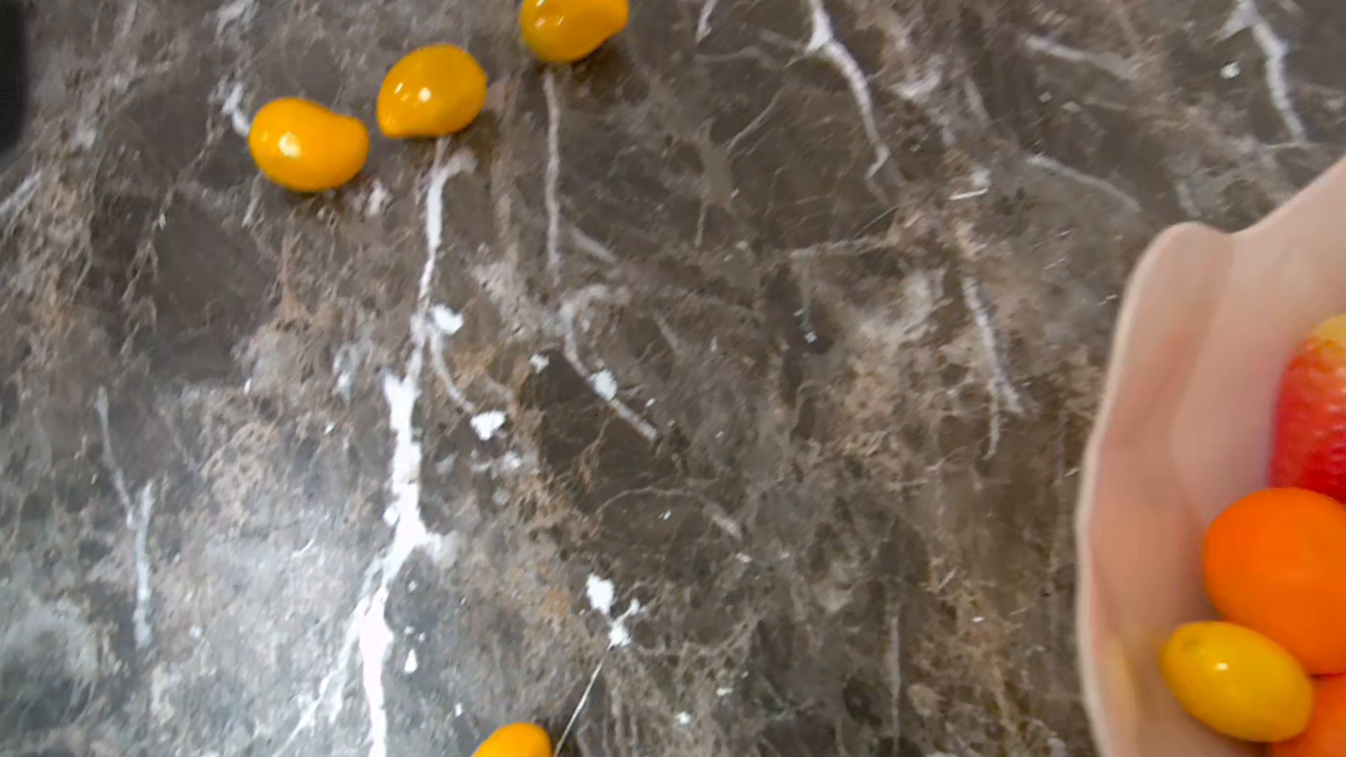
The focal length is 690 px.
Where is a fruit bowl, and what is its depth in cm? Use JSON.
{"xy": [1224, 293], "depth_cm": 17.8}
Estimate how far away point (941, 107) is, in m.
0.256
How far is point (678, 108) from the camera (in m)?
0.256
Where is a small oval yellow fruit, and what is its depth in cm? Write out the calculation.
Position in the image: (1237, 680)
Opposite edges: (1211, 728), (1264, 636)
Size in the image = sqrt((1264 - 1211)^2 + (728 - 636)^2) = 106 px
Physical size ≈ 2.4 cm
Distance from the camera = focal length * physical size / size in the image = 690 * 2.4 / 106 = 15.6 cm
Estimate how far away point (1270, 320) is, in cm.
18.7
